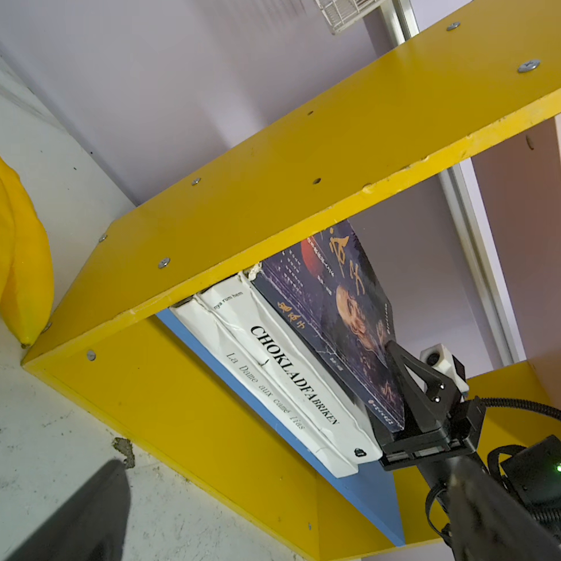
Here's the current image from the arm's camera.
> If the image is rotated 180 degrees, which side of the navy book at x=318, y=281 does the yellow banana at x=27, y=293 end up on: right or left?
right
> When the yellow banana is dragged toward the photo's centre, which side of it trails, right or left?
left
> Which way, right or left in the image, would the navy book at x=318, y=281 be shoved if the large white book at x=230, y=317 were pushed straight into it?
right
